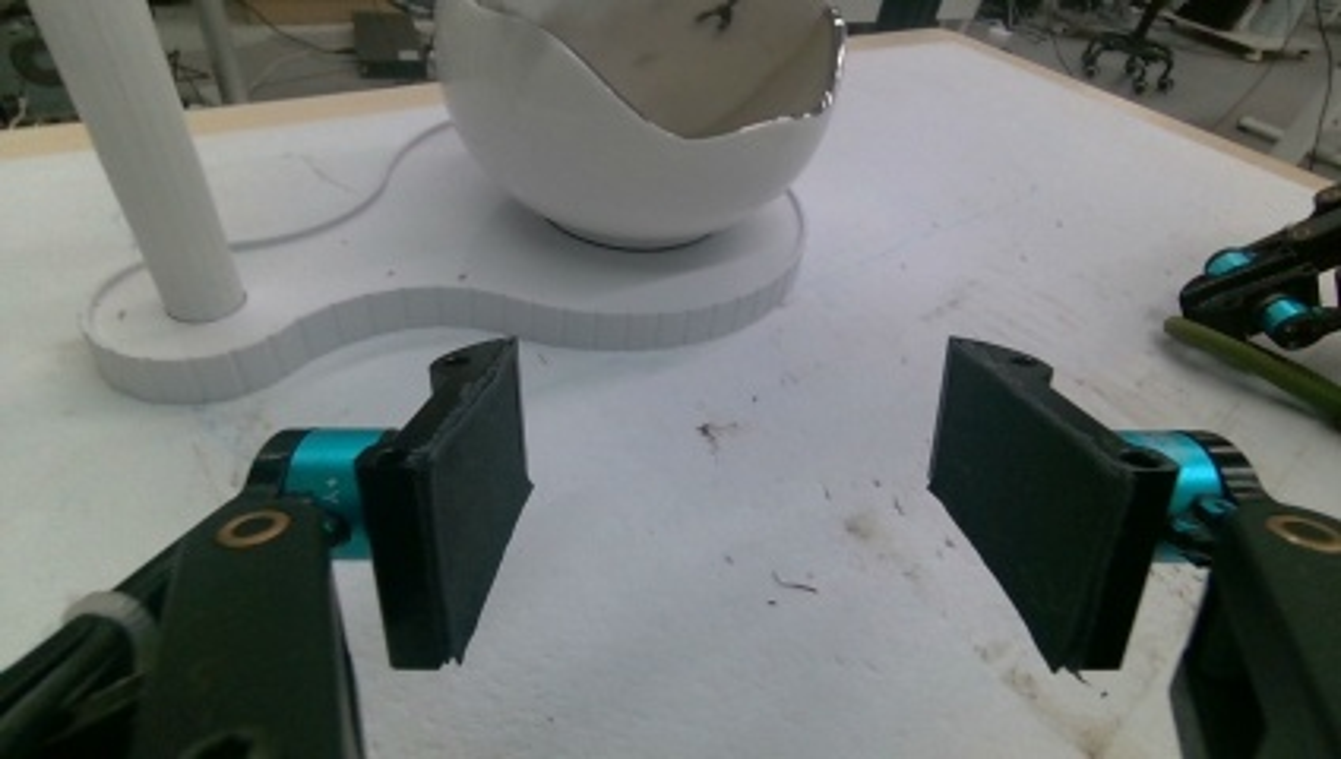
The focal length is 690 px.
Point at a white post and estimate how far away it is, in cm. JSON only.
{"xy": [99, 36], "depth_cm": 14.4}
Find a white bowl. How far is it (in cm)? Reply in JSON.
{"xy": [574, 93], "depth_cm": 18.5}
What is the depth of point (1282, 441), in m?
0.244
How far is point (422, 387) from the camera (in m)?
0.205
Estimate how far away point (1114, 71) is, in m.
2.842
